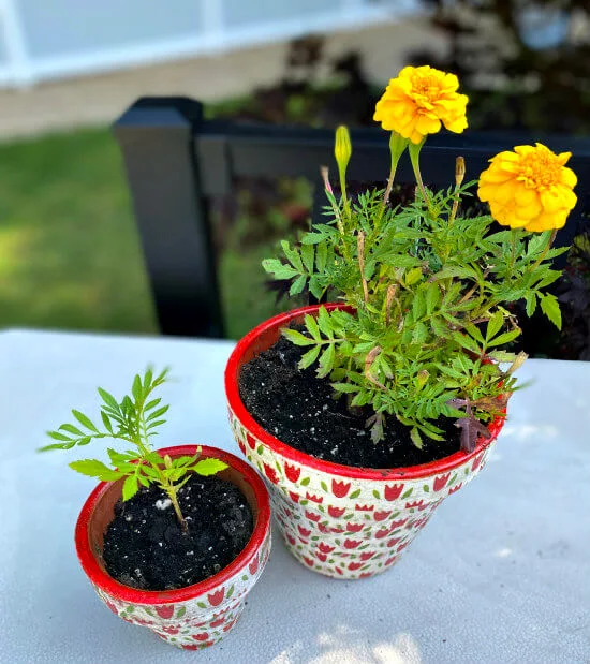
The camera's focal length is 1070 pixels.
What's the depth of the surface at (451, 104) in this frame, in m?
0.53 m
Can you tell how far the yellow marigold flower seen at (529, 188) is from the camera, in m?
0.51 m
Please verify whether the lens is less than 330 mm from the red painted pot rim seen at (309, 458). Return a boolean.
false
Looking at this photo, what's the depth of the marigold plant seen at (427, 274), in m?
0.62 m
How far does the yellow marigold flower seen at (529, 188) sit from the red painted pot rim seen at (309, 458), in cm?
19 cm
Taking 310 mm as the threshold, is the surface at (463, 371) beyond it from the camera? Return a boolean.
true
